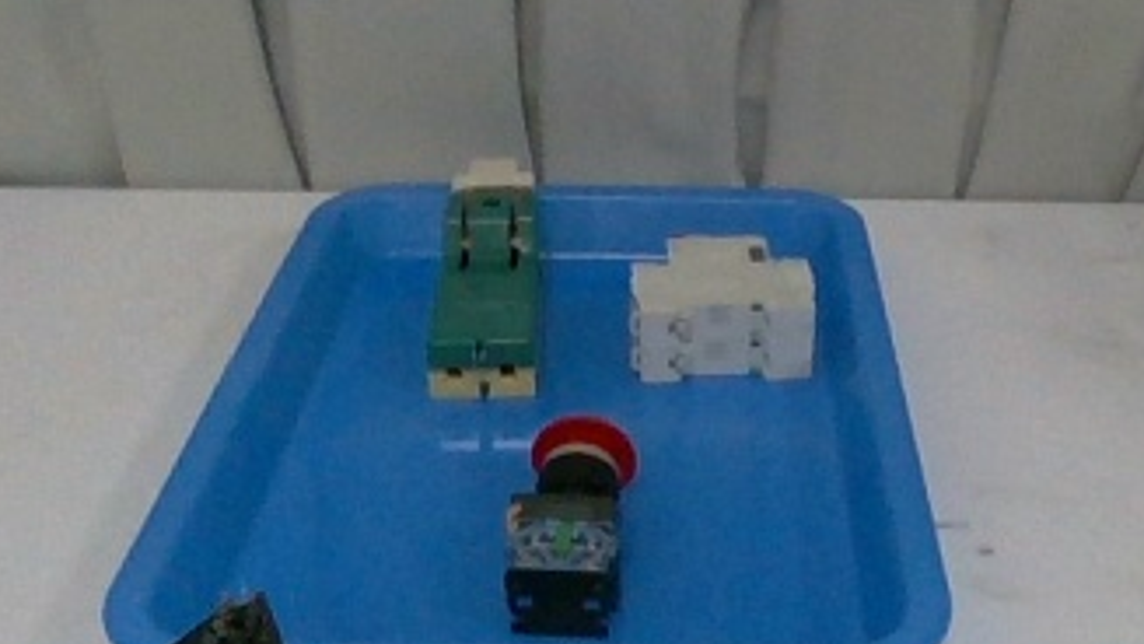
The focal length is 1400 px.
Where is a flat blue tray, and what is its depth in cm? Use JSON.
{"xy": [320, 519], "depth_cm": 51.4}
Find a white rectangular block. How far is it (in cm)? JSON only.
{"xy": [725, 316], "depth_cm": 58.1}
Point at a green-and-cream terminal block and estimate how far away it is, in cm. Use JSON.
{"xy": [484, 288], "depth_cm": 60.6}
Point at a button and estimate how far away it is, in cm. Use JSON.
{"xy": [568, 533], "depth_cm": 46.6}
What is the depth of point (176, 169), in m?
0.733
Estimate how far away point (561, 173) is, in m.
0.734
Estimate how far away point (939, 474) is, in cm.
54.8
